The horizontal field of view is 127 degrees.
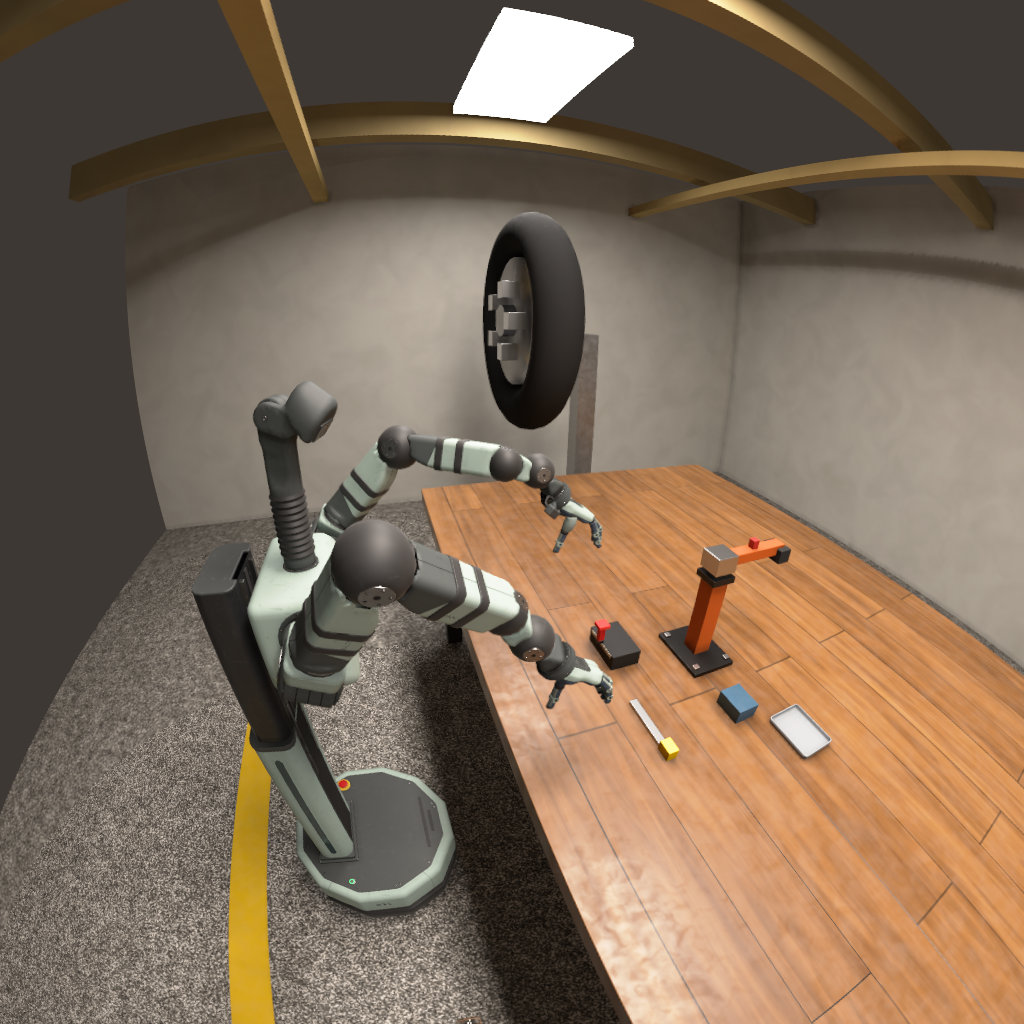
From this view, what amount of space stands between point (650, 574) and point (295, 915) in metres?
1.71

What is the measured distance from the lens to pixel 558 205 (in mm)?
3439

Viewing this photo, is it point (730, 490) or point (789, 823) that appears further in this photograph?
point (730, 490)

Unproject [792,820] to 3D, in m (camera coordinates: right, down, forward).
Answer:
(0.539, 0.593, 0.631)

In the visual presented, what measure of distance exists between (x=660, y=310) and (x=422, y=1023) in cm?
515.4

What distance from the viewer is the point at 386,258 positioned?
128.46 inches

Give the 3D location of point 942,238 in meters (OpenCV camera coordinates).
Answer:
(3.185, -2.023, 1.895)

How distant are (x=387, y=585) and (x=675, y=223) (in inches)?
187.88

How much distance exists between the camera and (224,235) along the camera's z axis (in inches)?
108.33

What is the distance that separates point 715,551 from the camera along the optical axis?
1000 millimetres

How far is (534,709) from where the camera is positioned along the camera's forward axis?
3.150 ft

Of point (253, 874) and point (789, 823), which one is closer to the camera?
point (789, 823)

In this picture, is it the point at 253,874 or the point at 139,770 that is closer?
the point at 253,874

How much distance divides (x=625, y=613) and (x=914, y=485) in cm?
320.3

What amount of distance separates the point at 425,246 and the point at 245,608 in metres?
3.50

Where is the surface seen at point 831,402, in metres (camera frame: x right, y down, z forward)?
(2.886, -0.989, 3.395)

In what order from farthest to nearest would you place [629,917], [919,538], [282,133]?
[919,538] → [282,133] → [629,917]

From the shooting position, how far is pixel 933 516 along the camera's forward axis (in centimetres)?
250.7

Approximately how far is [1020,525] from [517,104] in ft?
13.93

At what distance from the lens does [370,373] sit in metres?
3.62

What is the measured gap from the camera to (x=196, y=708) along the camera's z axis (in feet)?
5.85

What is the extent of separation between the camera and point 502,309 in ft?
7.59

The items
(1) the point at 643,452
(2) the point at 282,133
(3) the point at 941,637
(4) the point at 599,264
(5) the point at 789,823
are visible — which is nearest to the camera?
(5) the point at 789,823
